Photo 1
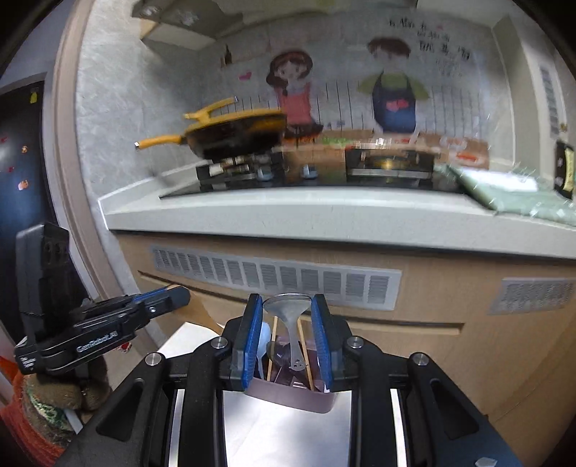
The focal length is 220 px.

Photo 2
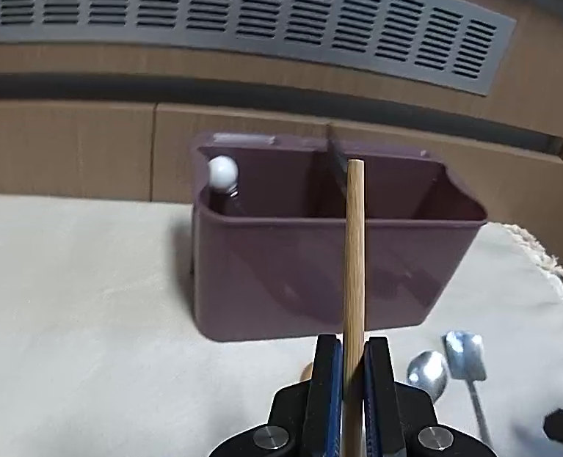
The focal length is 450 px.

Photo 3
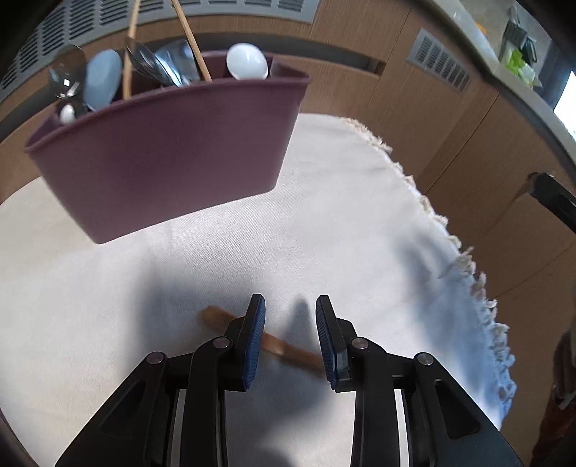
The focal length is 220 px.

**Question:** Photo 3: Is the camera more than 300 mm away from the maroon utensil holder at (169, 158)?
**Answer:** No

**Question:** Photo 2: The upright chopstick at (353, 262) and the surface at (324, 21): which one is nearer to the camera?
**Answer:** The upright chopstick at (353, 262)

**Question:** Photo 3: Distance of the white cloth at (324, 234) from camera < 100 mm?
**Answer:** No

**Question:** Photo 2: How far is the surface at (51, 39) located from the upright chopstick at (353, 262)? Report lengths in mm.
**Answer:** About 293 mm

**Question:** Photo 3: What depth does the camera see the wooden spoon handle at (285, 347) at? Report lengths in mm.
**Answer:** About 127 mm

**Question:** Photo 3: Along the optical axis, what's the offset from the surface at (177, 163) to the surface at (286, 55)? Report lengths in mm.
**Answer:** About 84 mm

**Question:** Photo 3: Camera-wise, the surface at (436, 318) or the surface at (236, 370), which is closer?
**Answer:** The surface at (236, 370)

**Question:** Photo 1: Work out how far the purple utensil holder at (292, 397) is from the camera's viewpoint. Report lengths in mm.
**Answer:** About 298 mm

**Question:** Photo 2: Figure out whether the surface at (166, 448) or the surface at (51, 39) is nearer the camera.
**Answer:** The surface at (166, 448)

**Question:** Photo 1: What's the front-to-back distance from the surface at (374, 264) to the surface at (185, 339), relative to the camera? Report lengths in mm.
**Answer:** About 167 mm

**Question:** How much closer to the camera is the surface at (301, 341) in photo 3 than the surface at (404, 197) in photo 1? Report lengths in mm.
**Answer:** 122 mm

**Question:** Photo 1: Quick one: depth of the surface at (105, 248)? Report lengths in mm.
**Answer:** About 542 mm

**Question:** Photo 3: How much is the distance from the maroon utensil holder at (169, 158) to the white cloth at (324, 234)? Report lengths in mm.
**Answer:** About 130 mm

